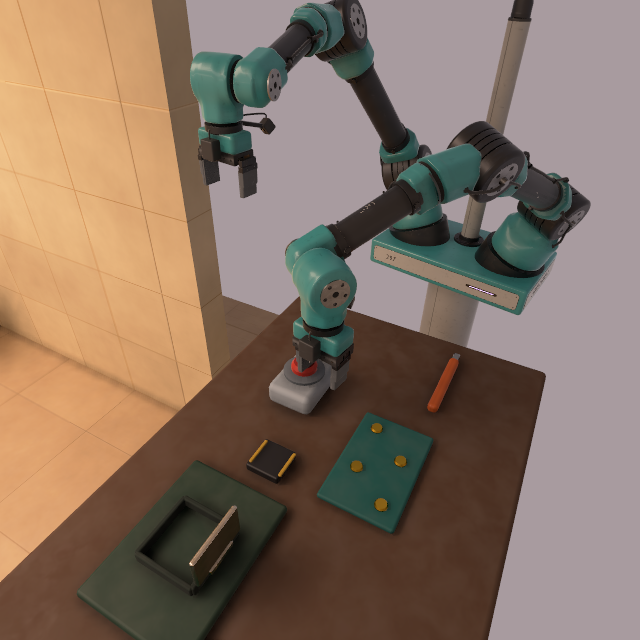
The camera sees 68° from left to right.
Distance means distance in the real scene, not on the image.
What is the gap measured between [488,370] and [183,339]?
1075mm

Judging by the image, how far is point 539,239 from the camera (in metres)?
1.224

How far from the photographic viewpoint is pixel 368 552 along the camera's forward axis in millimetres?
677

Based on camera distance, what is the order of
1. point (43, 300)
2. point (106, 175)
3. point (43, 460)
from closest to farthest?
1. point (106, 175)
2. point (43, 460)
3. point (43, 300)

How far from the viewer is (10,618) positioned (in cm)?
60.0

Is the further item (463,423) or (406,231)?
(406,231)

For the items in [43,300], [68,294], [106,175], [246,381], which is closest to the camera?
[246,381]

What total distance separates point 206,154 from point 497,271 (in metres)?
0.832

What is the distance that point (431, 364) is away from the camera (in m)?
1.002

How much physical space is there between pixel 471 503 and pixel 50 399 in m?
1.867

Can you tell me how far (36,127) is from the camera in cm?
144.3

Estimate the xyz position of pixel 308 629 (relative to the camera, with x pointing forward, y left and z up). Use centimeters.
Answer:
(59.7, 1.5, -39.1)

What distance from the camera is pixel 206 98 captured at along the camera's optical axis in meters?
0.822

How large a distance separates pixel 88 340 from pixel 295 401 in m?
1.493

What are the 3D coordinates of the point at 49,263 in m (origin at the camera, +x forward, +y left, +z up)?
(1.835, 1.051, 0.220)

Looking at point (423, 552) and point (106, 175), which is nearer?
point (423, 552)

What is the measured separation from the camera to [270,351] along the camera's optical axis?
3.362 feet

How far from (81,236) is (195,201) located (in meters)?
0.551

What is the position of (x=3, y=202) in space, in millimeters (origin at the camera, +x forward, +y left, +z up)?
(1762, 1181, 438)

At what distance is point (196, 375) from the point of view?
5.742 feet

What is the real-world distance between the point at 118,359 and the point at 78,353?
29.1 centimetres

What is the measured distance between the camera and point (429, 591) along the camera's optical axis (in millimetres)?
636

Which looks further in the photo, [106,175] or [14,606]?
[106,175]
